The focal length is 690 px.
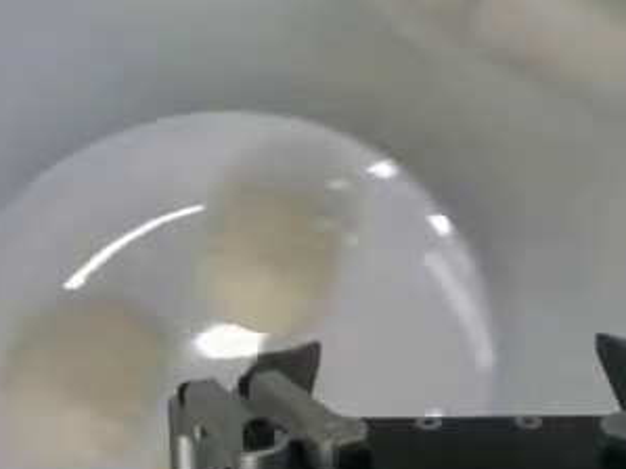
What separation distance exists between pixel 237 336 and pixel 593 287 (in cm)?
24.5

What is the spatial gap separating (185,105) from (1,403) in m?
0.181

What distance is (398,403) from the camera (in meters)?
0.435

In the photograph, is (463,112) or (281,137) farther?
(463,112)

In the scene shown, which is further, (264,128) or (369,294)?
(369,294)

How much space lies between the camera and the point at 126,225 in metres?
0.391

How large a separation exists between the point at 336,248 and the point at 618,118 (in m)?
0.223

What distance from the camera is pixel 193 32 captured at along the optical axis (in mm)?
399

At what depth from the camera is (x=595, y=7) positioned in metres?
0.231

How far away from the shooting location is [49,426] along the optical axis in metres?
0.395

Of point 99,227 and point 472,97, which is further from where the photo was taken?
point 472,97

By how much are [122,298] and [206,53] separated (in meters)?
0.143

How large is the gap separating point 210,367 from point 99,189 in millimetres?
116

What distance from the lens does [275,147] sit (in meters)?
0.391

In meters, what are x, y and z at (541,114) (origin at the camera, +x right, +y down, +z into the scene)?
(0.154, -0.081, 0.445)

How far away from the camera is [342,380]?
43.0 cm

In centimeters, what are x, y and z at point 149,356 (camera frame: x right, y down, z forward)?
(-8.7, 6.7, 40.5)

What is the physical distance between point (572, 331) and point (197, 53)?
1.002ft

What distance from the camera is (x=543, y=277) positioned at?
17.96 inches

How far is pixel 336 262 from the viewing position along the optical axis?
0.419m

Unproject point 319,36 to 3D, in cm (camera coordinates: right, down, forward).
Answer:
(0.5, -11.8, 41.2)
